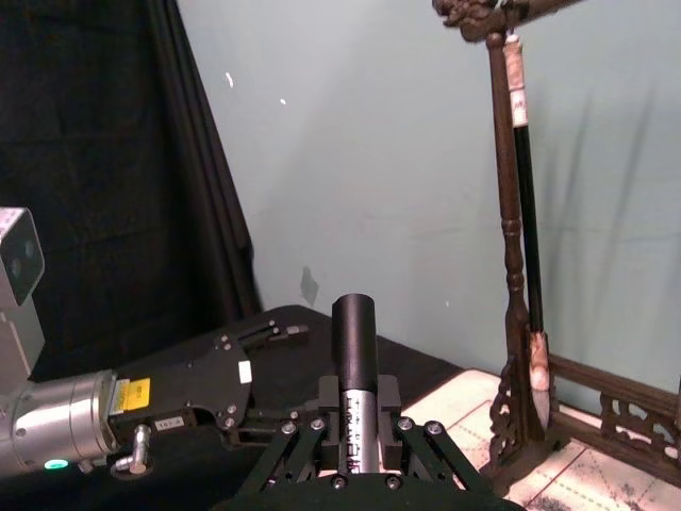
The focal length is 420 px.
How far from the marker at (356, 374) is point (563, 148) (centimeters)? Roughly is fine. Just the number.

31

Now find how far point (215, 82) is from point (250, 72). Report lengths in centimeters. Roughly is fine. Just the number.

14

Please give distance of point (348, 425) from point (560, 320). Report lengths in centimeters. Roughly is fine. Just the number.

34

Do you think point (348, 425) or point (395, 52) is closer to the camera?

point (348, 425)

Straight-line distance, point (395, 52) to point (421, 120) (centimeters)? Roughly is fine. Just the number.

8

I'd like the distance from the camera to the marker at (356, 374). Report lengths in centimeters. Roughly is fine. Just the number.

16

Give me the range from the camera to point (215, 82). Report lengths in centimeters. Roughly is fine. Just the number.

80

